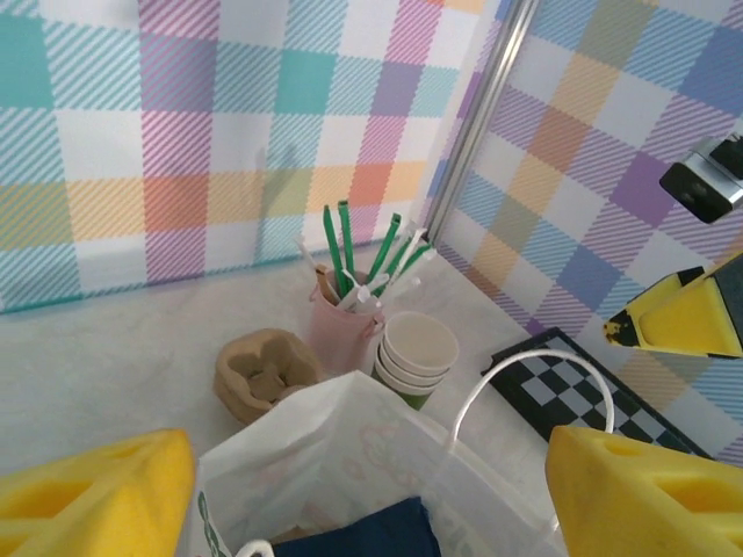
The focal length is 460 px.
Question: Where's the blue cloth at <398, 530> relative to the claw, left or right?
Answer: Right.

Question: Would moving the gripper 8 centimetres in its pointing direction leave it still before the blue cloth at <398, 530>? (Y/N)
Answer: Y.

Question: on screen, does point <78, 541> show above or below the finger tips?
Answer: Below.

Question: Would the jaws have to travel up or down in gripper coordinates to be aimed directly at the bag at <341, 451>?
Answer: Down.

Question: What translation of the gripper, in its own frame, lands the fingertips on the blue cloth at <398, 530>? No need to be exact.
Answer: Right 0.02 metres, down 0.22 metres and forward 0.14 metres.

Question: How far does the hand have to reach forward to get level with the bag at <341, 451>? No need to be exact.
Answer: Around 0.18 metres.

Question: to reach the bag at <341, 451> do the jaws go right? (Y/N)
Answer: N.

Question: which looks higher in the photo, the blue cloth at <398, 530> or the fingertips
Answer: The fingertips.

